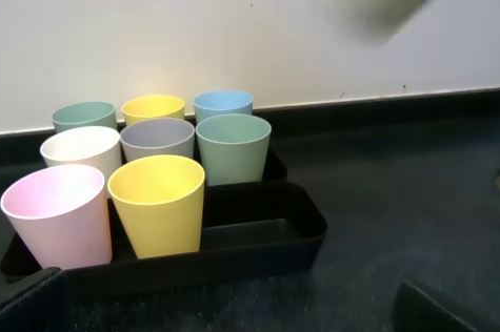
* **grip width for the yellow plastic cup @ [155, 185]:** 6.2 cm
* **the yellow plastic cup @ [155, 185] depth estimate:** 29.6 cm
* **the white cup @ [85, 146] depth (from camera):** 34.9 cm
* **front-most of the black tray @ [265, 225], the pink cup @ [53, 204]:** the pink cup
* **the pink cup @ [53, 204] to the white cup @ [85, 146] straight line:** 9.0 cm
